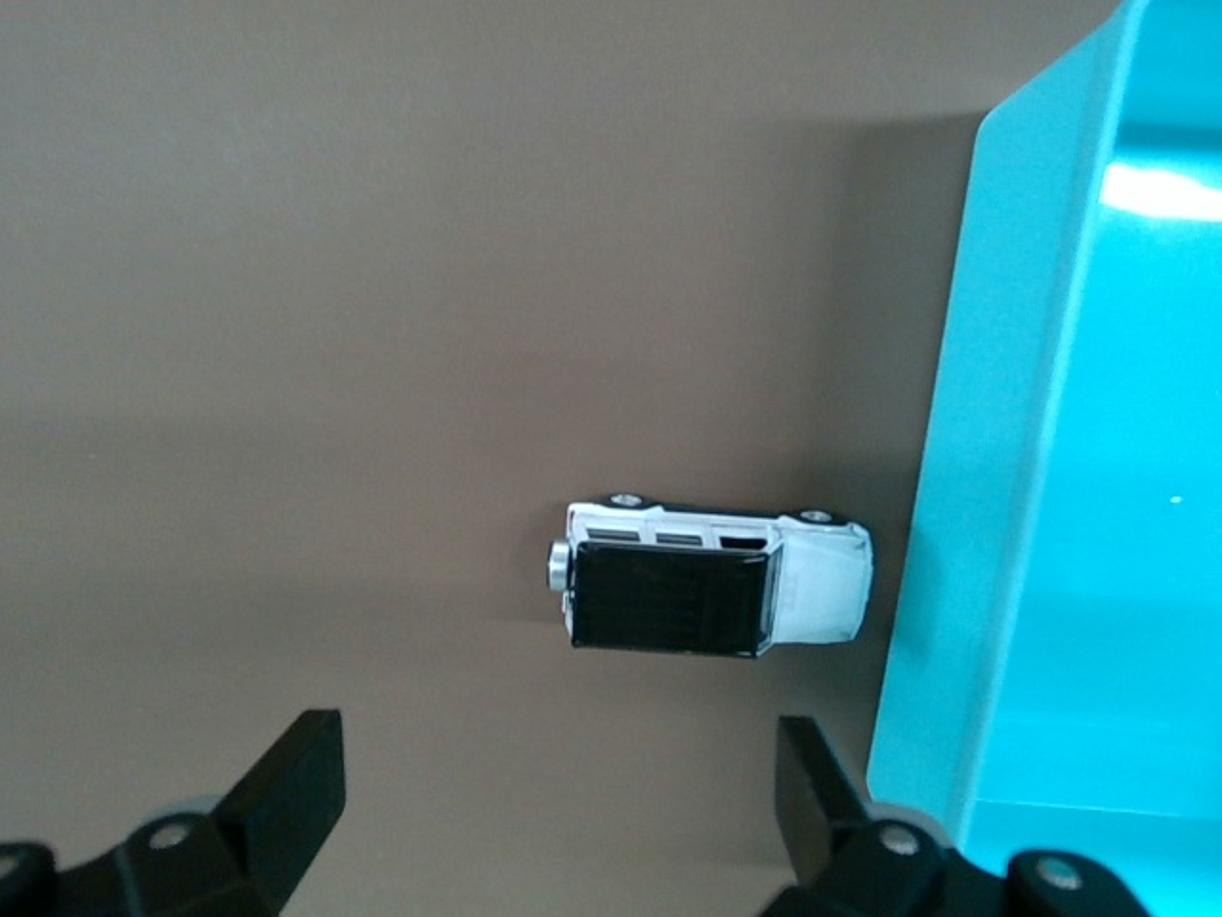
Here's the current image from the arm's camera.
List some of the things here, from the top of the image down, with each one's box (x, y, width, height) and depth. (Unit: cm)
blue plastic bin: [869, 0, 353, 915], 33.2 cm
white toy car: [548, 493, 325, 164], 27.0 cm

